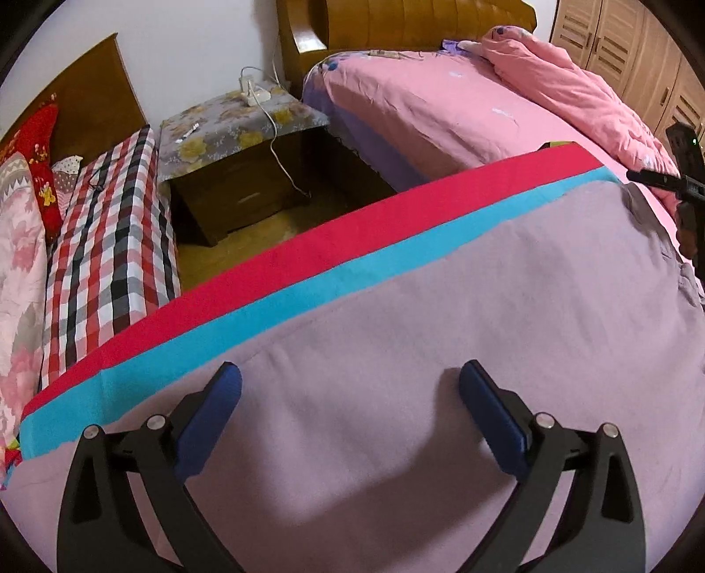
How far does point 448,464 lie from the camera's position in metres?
0.089

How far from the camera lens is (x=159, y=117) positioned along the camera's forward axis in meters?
0.715

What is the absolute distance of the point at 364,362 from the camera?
0.114m

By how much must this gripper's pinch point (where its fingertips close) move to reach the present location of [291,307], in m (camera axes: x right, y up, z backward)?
(-0.030, 0.026, -0.006)

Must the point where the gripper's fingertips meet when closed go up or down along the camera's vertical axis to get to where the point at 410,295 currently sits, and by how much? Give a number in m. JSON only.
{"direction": "up", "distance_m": 0.033}

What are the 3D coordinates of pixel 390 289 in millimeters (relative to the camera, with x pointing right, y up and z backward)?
(20, 1, -136)

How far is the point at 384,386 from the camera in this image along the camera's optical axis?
0.108m

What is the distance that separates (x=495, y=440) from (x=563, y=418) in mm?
54

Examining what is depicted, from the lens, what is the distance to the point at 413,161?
0.560 metres

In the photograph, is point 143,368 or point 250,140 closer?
point 143,368

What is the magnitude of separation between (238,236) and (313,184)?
37.3 centimetres

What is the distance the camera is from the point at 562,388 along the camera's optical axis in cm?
9.5

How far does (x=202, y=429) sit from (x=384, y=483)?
7.1 cm

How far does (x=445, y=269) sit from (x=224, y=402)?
124 mm

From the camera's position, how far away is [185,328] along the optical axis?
0.438 feet

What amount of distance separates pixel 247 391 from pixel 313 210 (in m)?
0.972

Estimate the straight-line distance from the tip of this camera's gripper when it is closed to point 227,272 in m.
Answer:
0.091

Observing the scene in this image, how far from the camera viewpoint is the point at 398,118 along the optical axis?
528 millimetres

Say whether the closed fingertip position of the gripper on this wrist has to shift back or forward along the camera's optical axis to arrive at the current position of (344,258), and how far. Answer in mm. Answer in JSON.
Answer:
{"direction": "forward", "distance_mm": 23}

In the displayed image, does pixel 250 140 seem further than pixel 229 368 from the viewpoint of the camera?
Yes

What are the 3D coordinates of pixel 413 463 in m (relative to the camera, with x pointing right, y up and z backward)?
(0.025, -0.069, -0.091)

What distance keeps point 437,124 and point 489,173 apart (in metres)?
0.366

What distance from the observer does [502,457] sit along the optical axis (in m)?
0.065

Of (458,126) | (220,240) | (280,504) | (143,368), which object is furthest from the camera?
(220,240)

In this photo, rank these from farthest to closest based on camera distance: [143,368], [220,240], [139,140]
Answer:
1. [220,240]
2. [139,140]
3. [143,368]

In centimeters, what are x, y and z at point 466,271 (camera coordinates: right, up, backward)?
(6.2, 1.0, -13.7)

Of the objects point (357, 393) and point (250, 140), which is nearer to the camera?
point (357, 393)
